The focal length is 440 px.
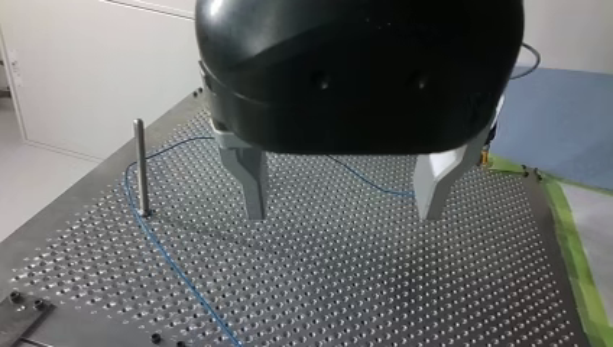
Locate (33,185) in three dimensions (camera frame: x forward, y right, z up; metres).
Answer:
(1.695, -1.067, 0.005)

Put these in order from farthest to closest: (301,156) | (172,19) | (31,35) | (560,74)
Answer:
(31,35)
(172,19)
(560,74)
(301,156)

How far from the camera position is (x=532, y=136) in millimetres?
1127

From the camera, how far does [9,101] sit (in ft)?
7.05

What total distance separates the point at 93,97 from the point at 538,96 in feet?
5.11

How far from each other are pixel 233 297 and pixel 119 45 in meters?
1.32

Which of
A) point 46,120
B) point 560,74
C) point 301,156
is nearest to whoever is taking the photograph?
point 301,156

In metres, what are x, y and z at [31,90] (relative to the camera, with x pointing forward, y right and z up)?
(1.759, -1.120, 0.387)

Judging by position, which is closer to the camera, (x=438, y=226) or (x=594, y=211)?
(x=438, y=226)

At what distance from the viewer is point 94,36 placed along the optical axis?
156.5 cm

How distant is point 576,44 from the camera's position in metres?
1.31

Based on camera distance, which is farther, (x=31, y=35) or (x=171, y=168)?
(x=31, y=35)

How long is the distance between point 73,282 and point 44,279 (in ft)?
0.11

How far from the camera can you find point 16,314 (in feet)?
1.60

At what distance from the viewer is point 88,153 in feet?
6.14

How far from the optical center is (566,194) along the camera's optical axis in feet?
3.05

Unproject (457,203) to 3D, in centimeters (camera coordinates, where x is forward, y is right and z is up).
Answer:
(83.1, 27.6, -3.0)

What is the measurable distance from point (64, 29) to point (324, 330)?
5.126ft

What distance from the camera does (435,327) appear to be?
1.881 feet

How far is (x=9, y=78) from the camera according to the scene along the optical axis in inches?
69.13

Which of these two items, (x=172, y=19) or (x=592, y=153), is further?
(x=172, y=19)

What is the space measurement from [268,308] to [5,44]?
5.657ft

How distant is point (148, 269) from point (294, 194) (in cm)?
28.3
